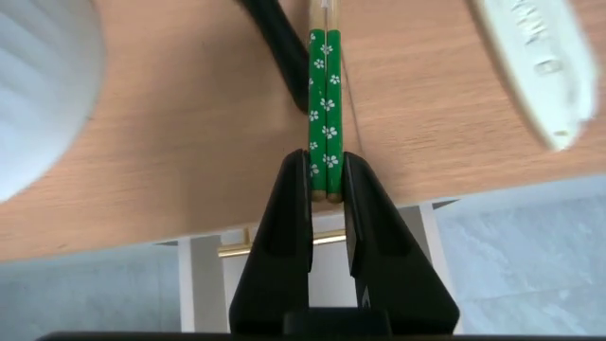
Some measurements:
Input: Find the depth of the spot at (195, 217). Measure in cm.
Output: 16.3 cm.
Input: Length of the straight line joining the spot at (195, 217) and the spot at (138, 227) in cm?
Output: 3.1 cm.
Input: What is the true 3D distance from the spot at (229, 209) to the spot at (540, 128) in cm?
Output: 16.4 cm.
